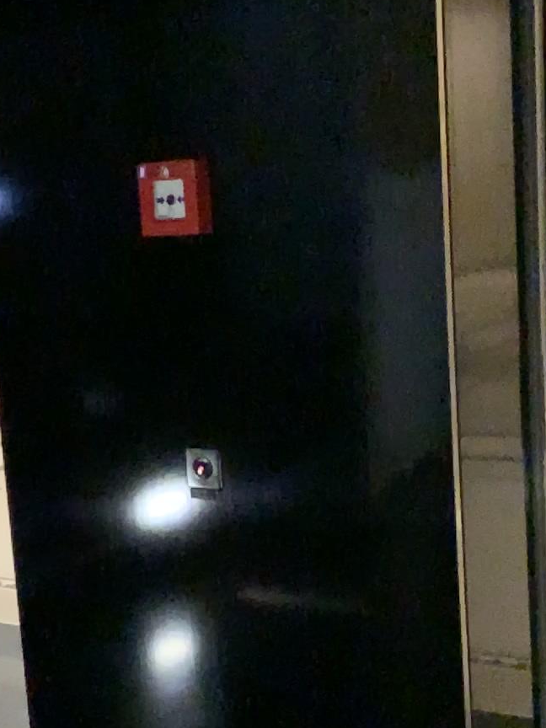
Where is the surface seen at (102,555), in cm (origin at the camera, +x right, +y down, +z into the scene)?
(-35, 39, 272)

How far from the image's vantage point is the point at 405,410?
229cm

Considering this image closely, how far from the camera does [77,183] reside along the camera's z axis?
8.51 feet

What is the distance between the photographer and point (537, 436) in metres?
2.76

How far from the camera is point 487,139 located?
7.68 feet

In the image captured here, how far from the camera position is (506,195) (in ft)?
7.86

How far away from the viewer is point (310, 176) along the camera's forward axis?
232 cm

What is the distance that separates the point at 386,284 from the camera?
7.43 ft

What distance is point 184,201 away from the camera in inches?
96.6

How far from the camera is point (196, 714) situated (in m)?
2.65
